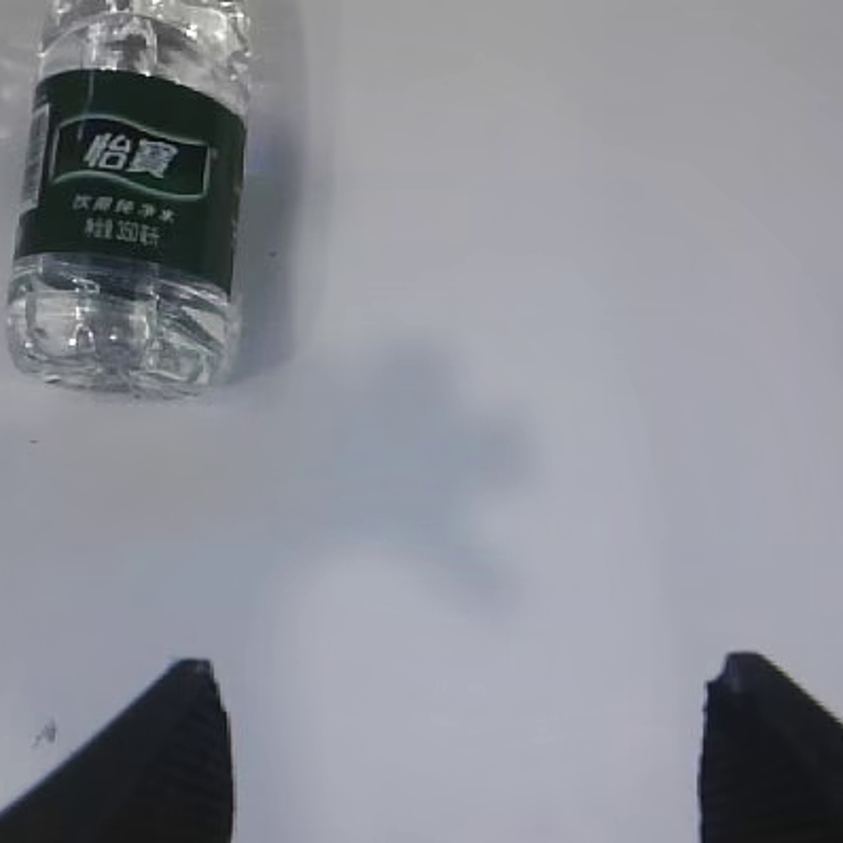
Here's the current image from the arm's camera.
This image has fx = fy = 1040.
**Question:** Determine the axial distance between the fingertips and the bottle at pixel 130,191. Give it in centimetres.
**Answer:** 19.7cm

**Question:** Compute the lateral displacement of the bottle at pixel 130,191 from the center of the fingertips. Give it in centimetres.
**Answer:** left by 8.8cm

